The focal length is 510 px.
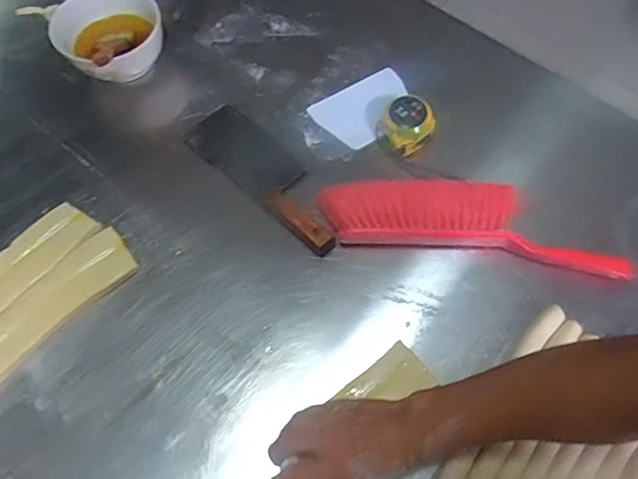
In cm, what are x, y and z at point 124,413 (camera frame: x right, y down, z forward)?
(-21.9, 19.7, 59.3)

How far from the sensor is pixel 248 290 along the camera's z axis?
64.9 cm

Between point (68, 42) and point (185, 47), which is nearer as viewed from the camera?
point (68, 42)

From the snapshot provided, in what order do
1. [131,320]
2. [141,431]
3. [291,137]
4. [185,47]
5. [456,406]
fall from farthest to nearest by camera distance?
[185,47], [291,137], [131,320], [141,431], [456,406]

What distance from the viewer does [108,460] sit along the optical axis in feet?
1.864

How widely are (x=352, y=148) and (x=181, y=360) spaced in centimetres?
36.5

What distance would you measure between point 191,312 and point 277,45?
45.2cm

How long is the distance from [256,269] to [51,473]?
0.308m

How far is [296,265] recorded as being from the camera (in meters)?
0.659

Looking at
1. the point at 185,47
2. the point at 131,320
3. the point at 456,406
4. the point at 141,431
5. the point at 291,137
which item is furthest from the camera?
the point at 185,47

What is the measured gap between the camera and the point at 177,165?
0.736 m

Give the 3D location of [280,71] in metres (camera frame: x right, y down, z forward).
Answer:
(-0.060, -0.264, 0.808)

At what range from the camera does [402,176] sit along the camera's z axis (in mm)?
707

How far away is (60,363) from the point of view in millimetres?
619

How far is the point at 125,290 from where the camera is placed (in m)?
0.660

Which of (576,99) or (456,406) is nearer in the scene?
(456,406)

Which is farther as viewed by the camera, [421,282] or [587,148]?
[587,148]

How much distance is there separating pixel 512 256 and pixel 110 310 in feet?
1.675

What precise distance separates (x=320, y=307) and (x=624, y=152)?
524 mm

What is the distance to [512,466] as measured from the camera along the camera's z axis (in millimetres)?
516

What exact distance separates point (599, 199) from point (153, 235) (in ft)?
2.240

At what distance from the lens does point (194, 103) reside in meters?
0.793

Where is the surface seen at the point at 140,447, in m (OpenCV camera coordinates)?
(-0.196, 0.230, 0.577)
